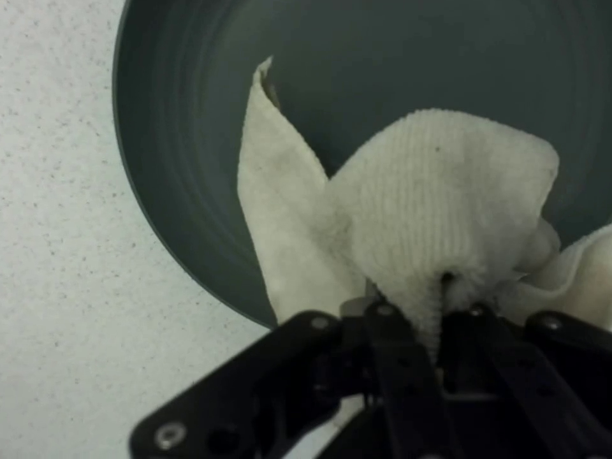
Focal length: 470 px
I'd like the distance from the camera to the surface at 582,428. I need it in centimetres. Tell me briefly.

7.5 centimetres from the camera.

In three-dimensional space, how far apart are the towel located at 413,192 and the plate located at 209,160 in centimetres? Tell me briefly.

Best guess: 15.5 centimetres.

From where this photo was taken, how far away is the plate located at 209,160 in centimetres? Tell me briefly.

Roughly 26.5 centimetres from the viewpoint.

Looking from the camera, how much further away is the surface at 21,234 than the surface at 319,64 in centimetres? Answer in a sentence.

It's 6.3 centimetres farther away.

